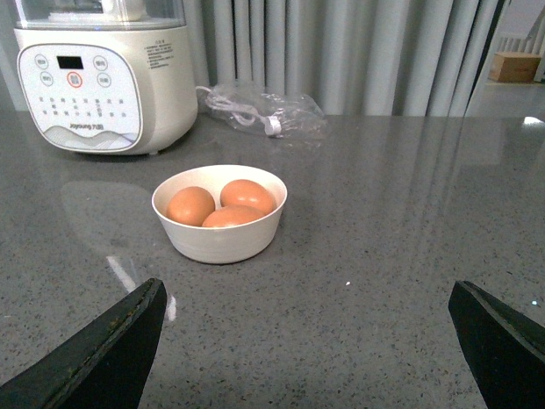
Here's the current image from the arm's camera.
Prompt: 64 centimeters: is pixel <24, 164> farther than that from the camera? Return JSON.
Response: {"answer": false}

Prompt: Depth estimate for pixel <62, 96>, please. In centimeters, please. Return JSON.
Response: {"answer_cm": 43.2}

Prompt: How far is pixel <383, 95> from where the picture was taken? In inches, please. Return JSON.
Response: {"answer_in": 27.7}

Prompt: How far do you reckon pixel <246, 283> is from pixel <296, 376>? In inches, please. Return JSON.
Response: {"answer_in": 3.5}

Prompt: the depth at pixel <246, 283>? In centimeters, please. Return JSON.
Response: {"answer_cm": 27.9}

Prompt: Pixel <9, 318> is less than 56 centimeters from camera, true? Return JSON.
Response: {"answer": true}

